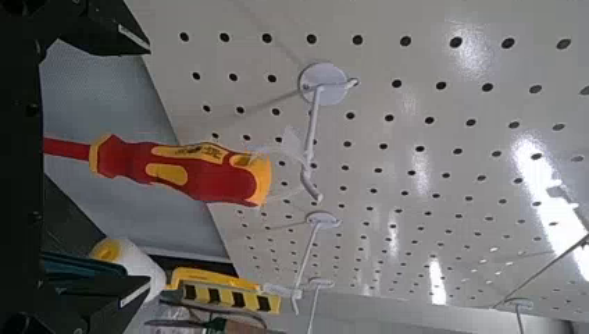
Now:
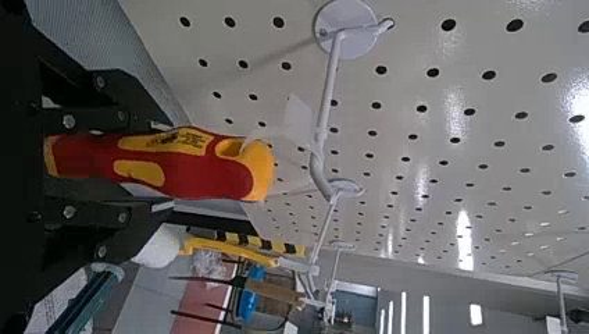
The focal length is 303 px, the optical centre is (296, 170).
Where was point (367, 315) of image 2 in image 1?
out of view
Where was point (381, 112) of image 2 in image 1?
[351, 149]
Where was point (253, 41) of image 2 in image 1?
[250, 91]
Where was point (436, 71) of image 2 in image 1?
[391, 117]
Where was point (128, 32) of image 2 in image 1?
[140, 83]
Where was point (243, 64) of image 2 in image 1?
[240, 110]
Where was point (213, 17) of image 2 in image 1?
[220, 73]
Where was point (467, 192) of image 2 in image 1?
[427, 220]
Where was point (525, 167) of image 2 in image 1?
[468, 195]
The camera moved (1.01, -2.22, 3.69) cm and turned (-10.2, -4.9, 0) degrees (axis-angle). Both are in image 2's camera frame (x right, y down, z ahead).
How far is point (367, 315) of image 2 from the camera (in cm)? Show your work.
In image 1: out of view, so can't triangulate
Depth ≈ 383.1 cm
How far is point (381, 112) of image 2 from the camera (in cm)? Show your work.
In image 1: (351, 149)
Lens distortion: small
Without the rotation = (351, 149) rotated by (10.2, 4.9, 0) degrees = (380, 93)
Parallax in y = 93 - 112 = -19 px
Pixels from centre = 93 - 170 = -77 px
Depth = (focal length · move down - pixels from centre · move ahead) / parallax = (303 · (-2.22) - (-77) · 3.69) / (-19) = (-672.66 - (-284.13)) / (-19) = -388.53 / (-19) = 20.4 cm
